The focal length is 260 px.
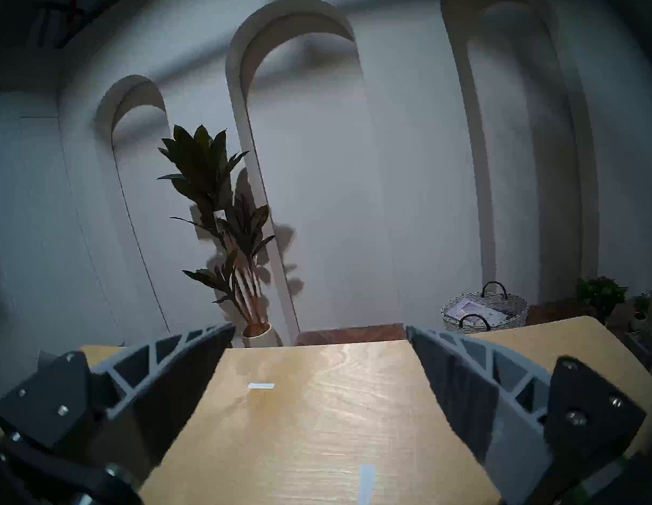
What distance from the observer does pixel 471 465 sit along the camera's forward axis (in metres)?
0.20

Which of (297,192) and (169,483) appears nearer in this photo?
(169,483)

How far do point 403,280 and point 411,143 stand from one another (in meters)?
0.80

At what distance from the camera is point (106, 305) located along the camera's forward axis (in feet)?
6.82

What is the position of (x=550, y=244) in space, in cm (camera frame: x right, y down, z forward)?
(149.1, -5.5, 155.6)

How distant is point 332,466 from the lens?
0.24m

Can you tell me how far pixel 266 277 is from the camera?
1.77 meters

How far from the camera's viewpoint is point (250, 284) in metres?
1.77

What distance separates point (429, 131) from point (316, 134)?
69.3 centimetres

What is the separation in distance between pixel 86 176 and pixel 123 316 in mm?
1254

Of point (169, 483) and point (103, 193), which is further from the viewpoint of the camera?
point (103, 193)

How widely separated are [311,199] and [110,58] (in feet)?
6.36

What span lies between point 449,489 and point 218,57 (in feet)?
6.64

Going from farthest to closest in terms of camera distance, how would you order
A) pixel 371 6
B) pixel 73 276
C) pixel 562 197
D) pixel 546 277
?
1. pixel 73 276
2. pixel 546 277
3. pixel 562 197
4. pixel 371 6

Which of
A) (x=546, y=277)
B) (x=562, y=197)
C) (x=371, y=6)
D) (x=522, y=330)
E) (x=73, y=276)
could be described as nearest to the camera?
(x=522, y=330)

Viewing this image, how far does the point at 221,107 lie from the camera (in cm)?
150.8

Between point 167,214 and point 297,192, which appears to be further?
point 167,214

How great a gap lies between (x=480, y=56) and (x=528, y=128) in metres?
0.53

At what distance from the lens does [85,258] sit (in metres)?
1.93

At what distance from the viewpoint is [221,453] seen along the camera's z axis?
0.890 feet

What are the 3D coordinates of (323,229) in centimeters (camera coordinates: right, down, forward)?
(-1.6, -15.7, 180.7)

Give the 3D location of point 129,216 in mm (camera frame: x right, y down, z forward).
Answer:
(-1679, -309, 2030)

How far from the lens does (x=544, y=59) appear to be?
1.27 meters
